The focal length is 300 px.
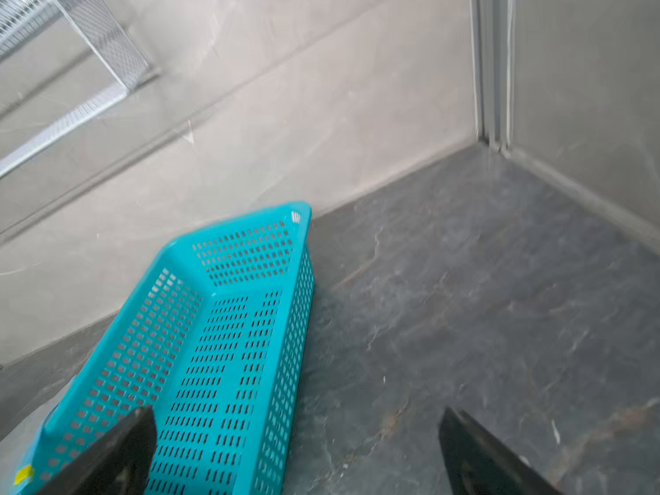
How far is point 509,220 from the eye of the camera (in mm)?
375

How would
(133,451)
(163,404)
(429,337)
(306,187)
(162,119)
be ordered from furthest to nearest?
1. (306,187)
2. (162,119)
3. (163,404)
4. (429,337)
5. (133,451)

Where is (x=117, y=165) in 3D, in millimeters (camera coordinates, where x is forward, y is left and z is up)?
(440, 339, 122)

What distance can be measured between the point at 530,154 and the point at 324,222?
31.5cm

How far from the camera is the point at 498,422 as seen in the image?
0.801 ft

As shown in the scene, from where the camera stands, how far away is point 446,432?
0.301 feet

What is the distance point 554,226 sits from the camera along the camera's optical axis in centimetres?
34.9

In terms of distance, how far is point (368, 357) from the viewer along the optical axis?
1.035 feet

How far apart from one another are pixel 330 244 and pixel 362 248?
57mm

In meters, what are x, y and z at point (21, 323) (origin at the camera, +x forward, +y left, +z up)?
(0.586, 0.685, -0.157)

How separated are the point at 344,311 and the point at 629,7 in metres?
0.387

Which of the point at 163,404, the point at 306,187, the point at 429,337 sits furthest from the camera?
the point at 306,187

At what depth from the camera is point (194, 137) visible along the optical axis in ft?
1.426

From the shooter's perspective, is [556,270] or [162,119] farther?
[162,119]

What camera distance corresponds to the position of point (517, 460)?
6.8cm

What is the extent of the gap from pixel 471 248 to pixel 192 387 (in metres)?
0.381

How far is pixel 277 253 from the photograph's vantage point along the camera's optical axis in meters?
0.410

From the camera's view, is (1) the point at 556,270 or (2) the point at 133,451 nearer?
(2) the point at 133,451

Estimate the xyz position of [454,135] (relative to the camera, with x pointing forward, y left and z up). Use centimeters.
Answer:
(50.2, -19.8, 16.9)

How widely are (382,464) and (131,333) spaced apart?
1.029 ft

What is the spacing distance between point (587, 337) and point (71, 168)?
0.672 m

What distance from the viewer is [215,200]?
0.499 meters

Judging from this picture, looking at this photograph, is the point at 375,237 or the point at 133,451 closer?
the point at 133,451
